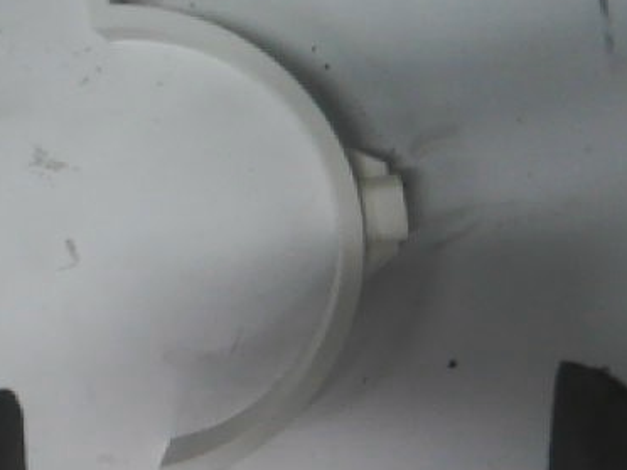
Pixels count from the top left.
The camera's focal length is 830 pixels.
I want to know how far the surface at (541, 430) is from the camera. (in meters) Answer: About 0.238 m from the camera.
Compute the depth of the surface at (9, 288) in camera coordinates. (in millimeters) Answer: It's 225 mm away.
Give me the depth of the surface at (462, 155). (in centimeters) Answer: 23.1 cm or so.
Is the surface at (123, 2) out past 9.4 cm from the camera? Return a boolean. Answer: True
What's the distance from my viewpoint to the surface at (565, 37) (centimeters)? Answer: 23.1 cm or so.
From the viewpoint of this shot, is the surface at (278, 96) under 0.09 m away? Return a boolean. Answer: False
